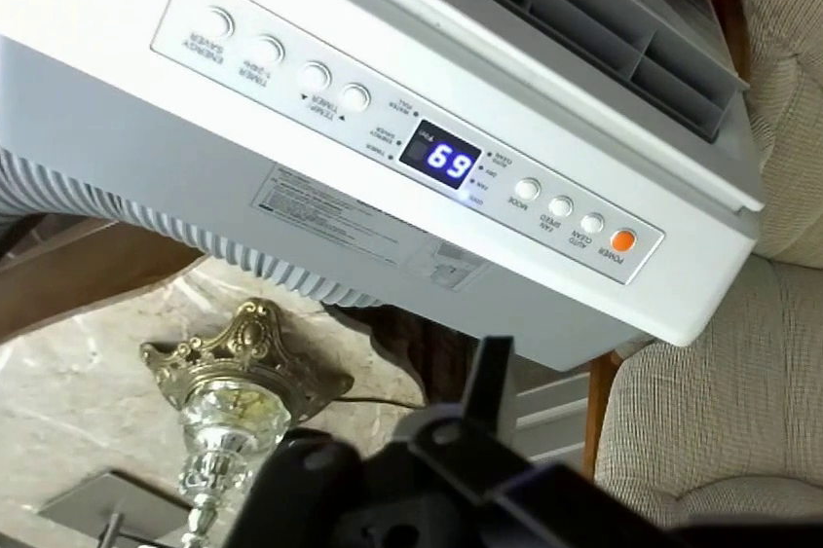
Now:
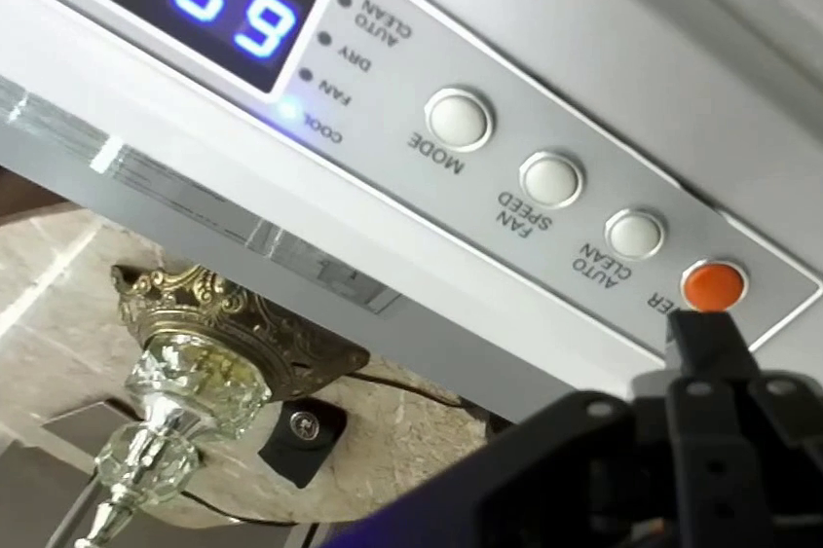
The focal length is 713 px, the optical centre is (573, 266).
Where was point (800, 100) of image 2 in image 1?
[644, 167]
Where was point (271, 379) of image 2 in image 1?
[290, 405]
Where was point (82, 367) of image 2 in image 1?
[89, 445]
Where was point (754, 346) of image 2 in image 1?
[640, 265]
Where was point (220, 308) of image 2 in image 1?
[250, 355]
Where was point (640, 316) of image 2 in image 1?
[596, 259]
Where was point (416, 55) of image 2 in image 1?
[512, 169]
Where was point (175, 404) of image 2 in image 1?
[226, 430]
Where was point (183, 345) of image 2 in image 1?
[220, 389]
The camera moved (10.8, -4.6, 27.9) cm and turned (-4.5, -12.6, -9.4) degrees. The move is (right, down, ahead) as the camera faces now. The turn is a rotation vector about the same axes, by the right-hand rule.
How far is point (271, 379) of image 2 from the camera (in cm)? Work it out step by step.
Same point in image 1: (290, 405)
Lens distortion: small
Without the rotation = (290, 405) rotated by (4.5, 12.6, 9.4) degrees = (448, 309)
Shift in x = 448 - 271 = 177 px
Pixels from centre = 448 - 573 = -125 px
Depth = (focal length × move right - pixels from centre × move ahead) / shift = (713 × 10.8 - (-125) × 27.9) / 177 = (7700.4 - (-3487.5)) / 177 = 11187.9 / 177 = 63.2 cm
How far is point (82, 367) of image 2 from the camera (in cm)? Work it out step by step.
Same point in image 1: (89, 445)
Lens distortion: small
Without the rotation = (89, 445) rotated by (4.5, 12.6, 9.4) degrees = (280, 311)
Shift in x = 280 - 82 = 198 px
Pixels from centre = 280 - 573 = -293 px
Depth = (focal length × move right - pixels from centre × move ahead) / shift = (713 × 10.8 - (-293) × 27.9) / 198 = (7700.4 - (-8174.7)) / 198 = 15875.1 / 198 = 80.2 cm
